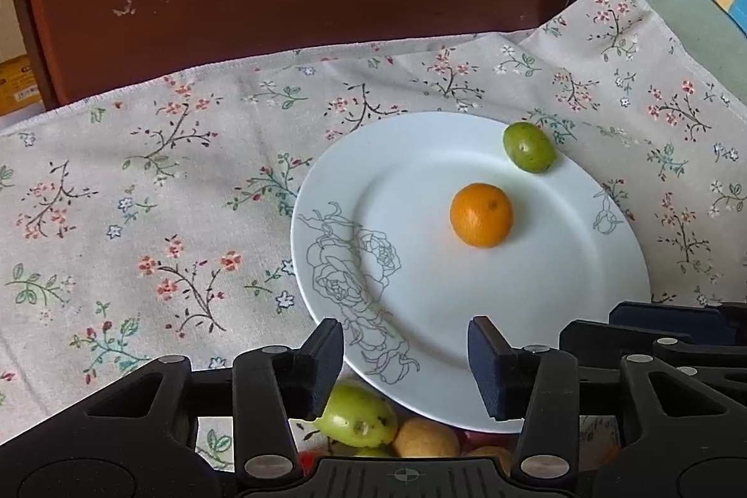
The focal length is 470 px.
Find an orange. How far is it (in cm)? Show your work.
Pixel: (478, 210)
Opposite edges: (481, 183), (481, 247)
Apparent span = 247 - 183 = 64 px
Real span: about 3.4 cm
Depth = focal length * real span / apparent span = 470 * 3.4 / 64 = 25.0 cm
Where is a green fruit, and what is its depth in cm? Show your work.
Pixel: (528, 148)
Opposite edges: (510, 126), (547, 169)
Apparent span = sqrt((547 - 510)^2 + (169 - 126)^2) = 57 px
Real span: about 3.7 cm
Depth = focal length * real span / apparent span = 470 * 3.7 / 57 = 30.5 cm
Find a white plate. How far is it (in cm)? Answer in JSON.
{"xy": [383, 265], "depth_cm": 23.9}
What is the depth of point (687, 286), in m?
0.275
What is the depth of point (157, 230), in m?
0.229
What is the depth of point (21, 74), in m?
0.325
